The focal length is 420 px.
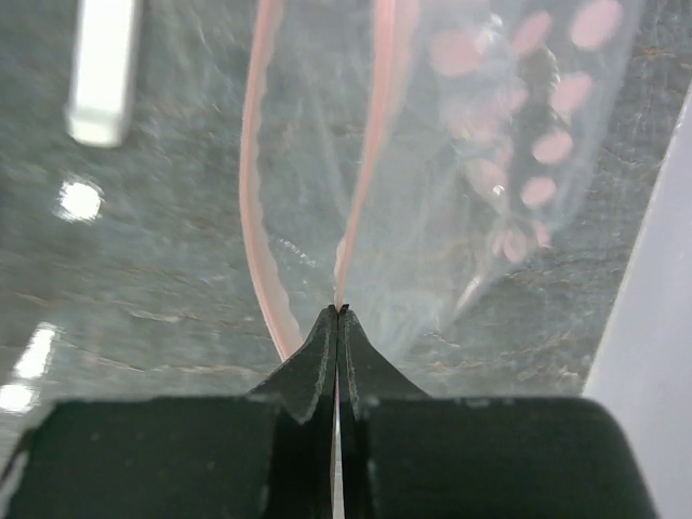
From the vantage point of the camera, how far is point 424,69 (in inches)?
13.38

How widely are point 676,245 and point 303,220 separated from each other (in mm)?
348

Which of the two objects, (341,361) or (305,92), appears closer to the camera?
(341,361)

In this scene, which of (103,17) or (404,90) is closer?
(103,17)

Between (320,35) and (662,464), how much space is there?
17.44 inches

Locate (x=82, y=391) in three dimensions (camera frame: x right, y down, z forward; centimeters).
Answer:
(-18.7, 9.4, 29.9)

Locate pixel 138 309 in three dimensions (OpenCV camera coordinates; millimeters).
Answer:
(-148, 36, 304)

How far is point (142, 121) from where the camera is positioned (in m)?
0.296

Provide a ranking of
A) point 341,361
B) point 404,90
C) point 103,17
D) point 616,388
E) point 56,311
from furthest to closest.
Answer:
1. point 616,388
2. point 404,90
3. point 56,311
4. point 103,17
5. point 341,361

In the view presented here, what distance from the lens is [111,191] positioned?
0.295 m

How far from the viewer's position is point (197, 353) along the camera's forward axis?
0.314 metres

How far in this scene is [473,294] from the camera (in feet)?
1.184

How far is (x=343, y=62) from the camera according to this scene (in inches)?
12.73

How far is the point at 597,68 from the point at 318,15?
0.252 m

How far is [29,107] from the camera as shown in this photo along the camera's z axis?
280 millimetres

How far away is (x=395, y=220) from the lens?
1.122ft

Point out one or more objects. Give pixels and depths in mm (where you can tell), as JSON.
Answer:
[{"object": "transparent crinkly zip-top bag", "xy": [454, 216]}, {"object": "pale pink press-seal zipper strip", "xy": [248, 195], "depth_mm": 315}]

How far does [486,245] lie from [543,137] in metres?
0.108
